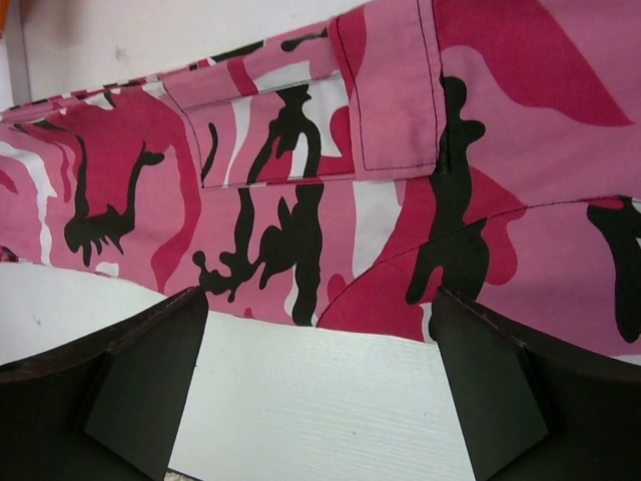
The 3D distance between the point at <289, 230> and the point at <293, 372> comes to 124 mm.
The distance from the camera to the point at <396, 354> minus the distance to the point at <187, 363> comes out to 168 mm.
As the crow flies, the point at <518, 44> to the point at <309, 449> is 336 mm.
Relative to the camera, the point at <289, 230> sits at a depth of 316 mm.
